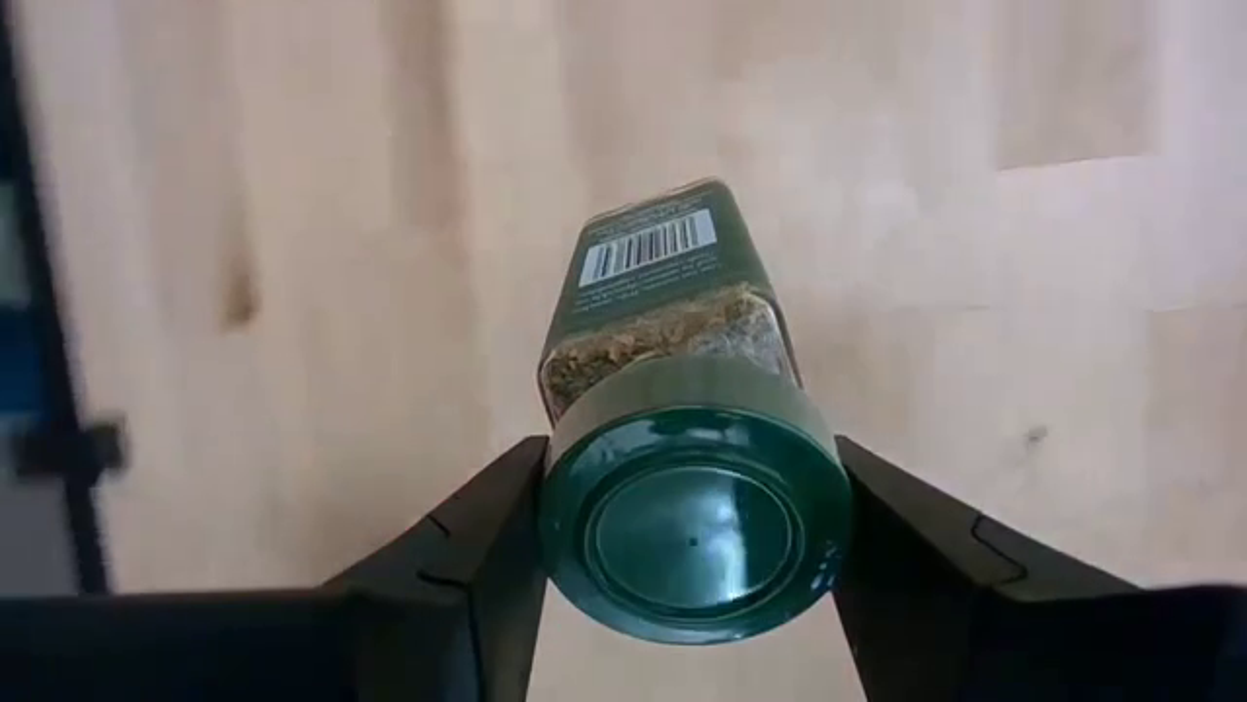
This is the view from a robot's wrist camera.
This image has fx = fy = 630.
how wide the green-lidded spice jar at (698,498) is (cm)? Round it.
About 4 centimeters.

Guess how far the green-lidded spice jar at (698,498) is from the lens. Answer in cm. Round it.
Estimated at 8 centimeters.

